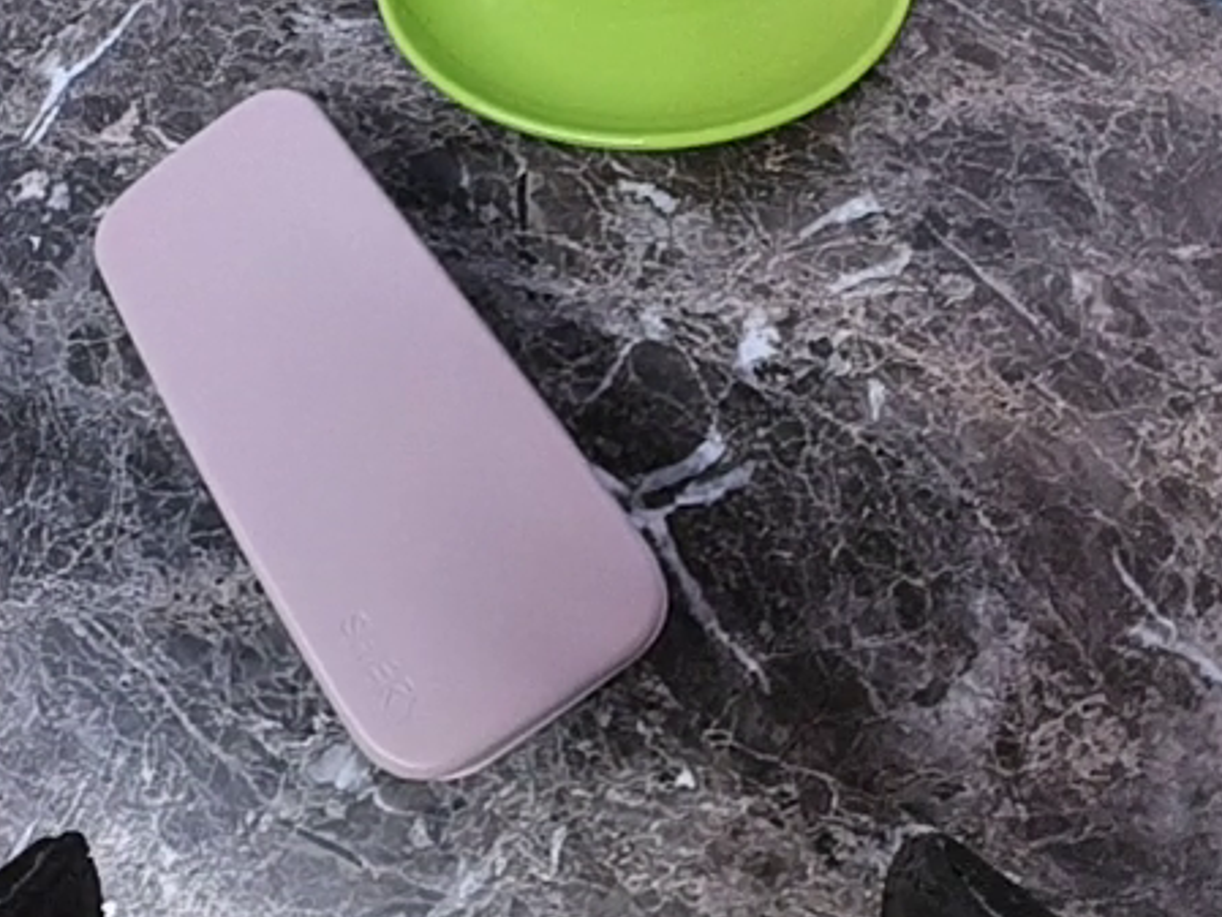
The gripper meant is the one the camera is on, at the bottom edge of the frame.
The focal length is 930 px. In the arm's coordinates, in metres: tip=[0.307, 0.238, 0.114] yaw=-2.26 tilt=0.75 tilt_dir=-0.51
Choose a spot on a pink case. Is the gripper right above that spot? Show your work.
Pink case: at (450, 567)
Going straight down, the gripper lands at: (574, 805)
Error right in the picture ≈ -0.020 m
Error up in the picture ≈ 0.050 m
Picture right, in the arm's axes = (cos(yaw), sin(yaw)) = (cos(-2.26), sin(-2.26)) = (-0.636, -0.772)
Picture up, in the arm's axes = (-sin(yaw), cos(yaw)) = (0.772, -0.636)
Move = error right · picture right + error up · picture up = -0.020 · (-0.636, -0.772) + 0.050 · (0.772, -0.636) = (0.051, -0.016) m
Goal = tip + move = (0.307, 0.238) + (0.051, -0.016) = (0.358, 0.222) m
Length of the move = √(0.051² + (-0.016)²) = 0.053 m
Lined up (within 0.02 m)? 0.053 ≥ 0.02, so no
